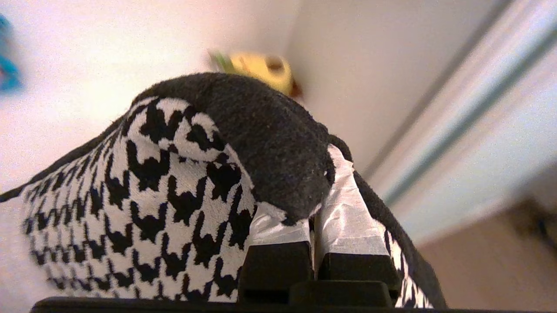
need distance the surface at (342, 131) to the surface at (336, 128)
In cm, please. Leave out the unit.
2.3

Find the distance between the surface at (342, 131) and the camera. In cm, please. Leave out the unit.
75.7

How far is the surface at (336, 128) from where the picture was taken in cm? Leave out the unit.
77.1

